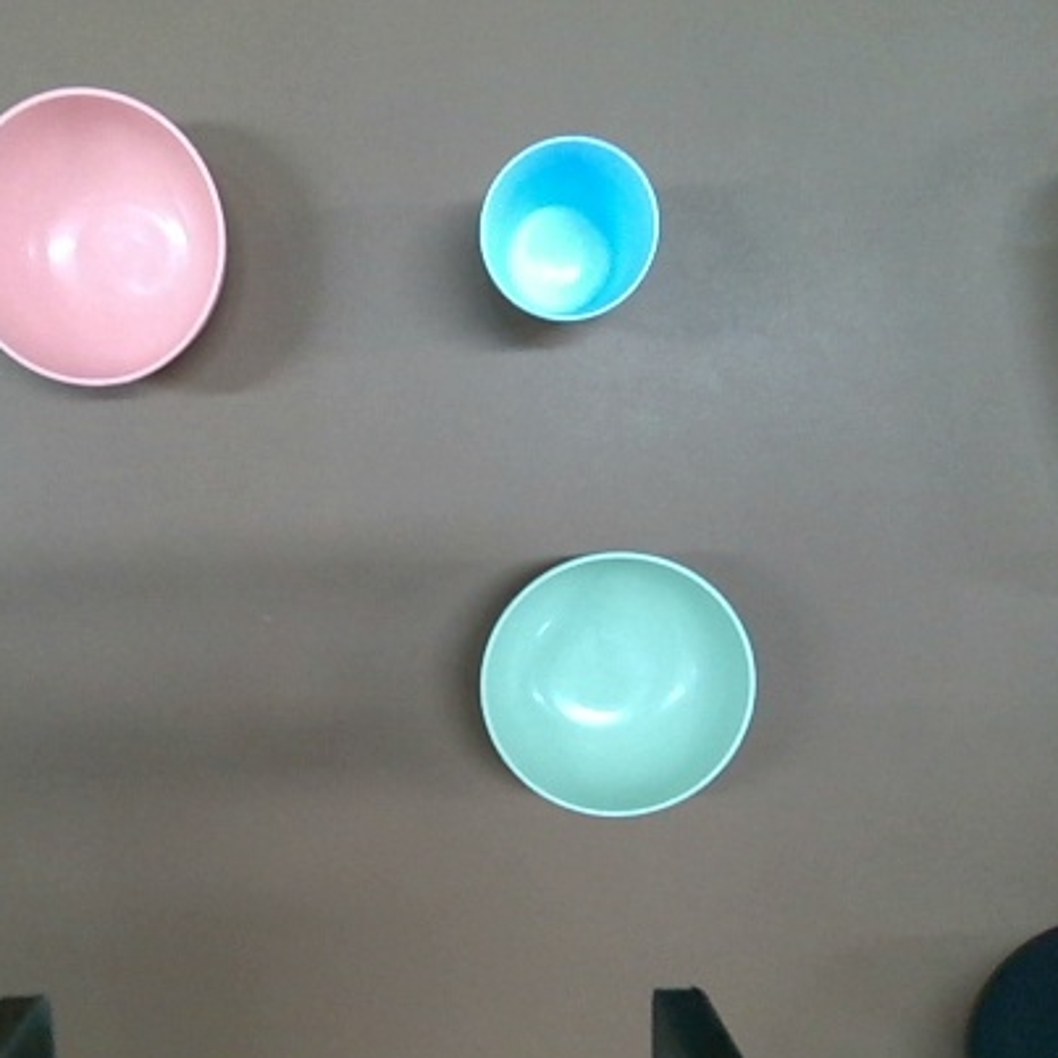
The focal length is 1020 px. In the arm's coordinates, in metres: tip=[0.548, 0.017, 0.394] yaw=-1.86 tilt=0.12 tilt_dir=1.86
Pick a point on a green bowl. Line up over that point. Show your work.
Green bowl: pixel (618, 668)
Going straight down, the gripper lands at: (471, 610)
Offset right in the picture ≈ 0.079 m
Offset up in the picture ≈ -0.031 m
Picture right, in the arm's axes = (cos(yaw), sin(yaw)) = (cos(-1.86), sin(-1.86)) = (-0.285, -0.958)
Picture up, in the arm's axes = (-sin(yaw), cos(yaw)) = (0.958, -0.285)
Move = offset right × picture right + offset up × picture up = 0.079 × (-0.285, -0.958) + (-0.031) × (0.958, -0.285) = (-0.052, -0.067) m
Target = tip + move = (0.548, 0.017) + (-0.052, -0.067) = (0.496, -0.050) m
Length of the move = √((-0.052)² + (-0.067)²) = 0.085 m
Lined up before moving (within 0.02 m)? 0.085 ≥ 0.02, so no
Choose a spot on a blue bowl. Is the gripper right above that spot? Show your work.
Blue bowl: pixel (571, 221)
Going straight down, the gripper lands at: (471, 610)
Offset right in the picture ≈ 0.051 m
Offset up in the picture ≈ 0.198 m
Picture right, in the arm's axes = (cos(yaw), sin(yaw)) = (cos(-1.86), sin(-1.86)) = (-0.285, -0.958)
Picture up, in the arm's axes = (-sin(yaw), cos(yaw)) = (0.958, -0.285)
Move = offset right × picture right + offset up × picture up = 0.051 × (-0.285, -0.958) + 0.198 × (0.958, -0.285) = (0.175, -0.105) m
Target = tip + move = (0.548, 0.017) + (0.175, -0.105) = (0.723, -0.088) m
Length of the move = √(0.175² + (-0.105)²) = 0.204 m
Lined up (within 0.02 m)? 0.204 ≥ 0.02, so no
